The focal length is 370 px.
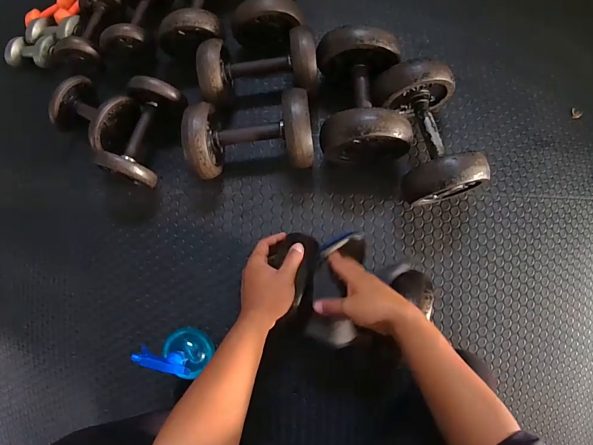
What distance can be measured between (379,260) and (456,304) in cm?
17.6

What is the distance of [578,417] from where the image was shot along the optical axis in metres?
0.572

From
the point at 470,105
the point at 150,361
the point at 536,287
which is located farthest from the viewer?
the point at 470,105

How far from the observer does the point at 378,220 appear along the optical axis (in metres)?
0.678

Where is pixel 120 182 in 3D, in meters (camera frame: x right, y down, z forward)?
(-0.388, -0.088, 0.741)

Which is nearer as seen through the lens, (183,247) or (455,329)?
(455,329)

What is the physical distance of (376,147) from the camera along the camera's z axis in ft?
1.967

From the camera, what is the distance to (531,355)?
60.8 centimetres

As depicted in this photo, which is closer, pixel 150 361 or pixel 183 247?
pixel 150 361

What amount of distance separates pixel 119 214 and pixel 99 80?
1.118 ft

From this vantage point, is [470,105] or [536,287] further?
[470,105]

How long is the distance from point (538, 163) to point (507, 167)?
8.8cm

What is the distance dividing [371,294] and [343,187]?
30.2 cm

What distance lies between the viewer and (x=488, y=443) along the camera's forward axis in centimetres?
30.8

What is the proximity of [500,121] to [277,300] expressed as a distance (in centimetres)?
60.6

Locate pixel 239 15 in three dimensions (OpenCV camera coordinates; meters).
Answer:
(-0.113, -0.409, 0.635)

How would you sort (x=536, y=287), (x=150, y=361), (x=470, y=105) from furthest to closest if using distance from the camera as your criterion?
(x=470, y=105) → (x=536, y=287) → (x=150, y=361)

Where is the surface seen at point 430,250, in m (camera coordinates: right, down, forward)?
(0.254, 0.052, 0.664)

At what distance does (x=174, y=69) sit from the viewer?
772 millimetres

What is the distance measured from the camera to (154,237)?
70.5 cm

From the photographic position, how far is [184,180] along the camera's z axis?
0.716 meters

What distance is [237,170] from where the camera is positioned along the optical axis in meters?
0.723

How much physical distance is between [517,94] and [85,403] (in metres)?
1.214
